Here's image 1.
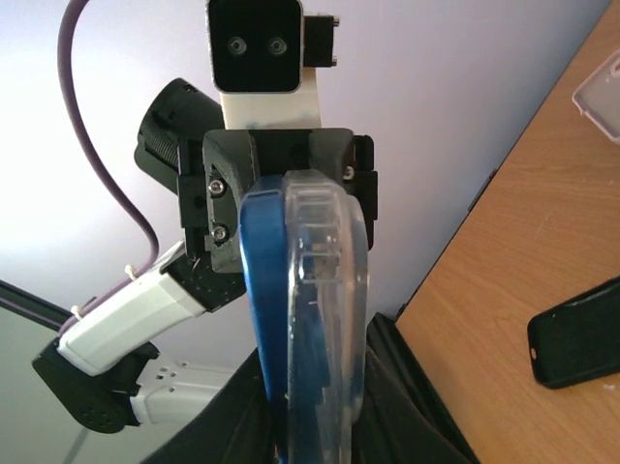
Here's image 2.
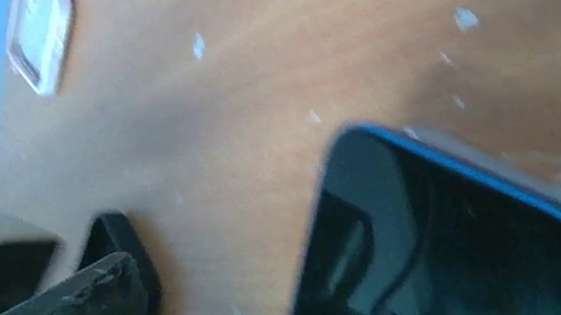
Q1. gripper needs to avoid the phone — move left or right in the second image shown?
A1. Left.

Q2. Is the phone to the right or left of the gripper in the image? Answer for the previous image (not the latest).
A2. Right.

